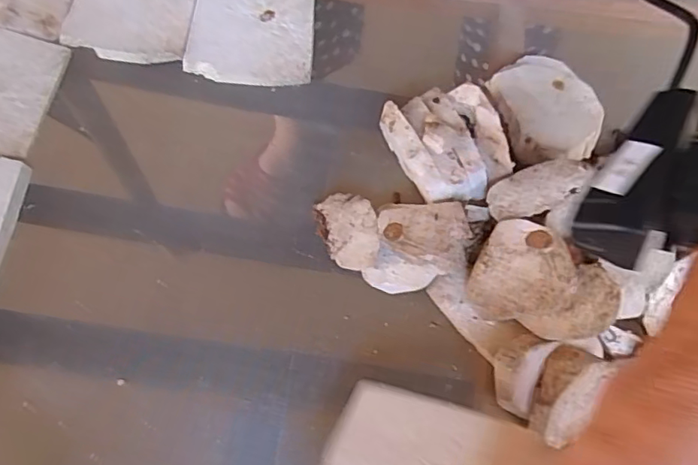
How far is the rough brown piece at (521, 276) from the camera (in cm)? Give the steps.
Edges: (469, 274), (577, 273)
Physical span: about 6.7 cm
Apparent span = sqrt((577 - 469)^2 + (274 - 273)^2) = 108 px
Focal length: about 540 px
Distance = focal length * physical span / apparent span = 540 * 6.7 / 108 = 33.5 cm
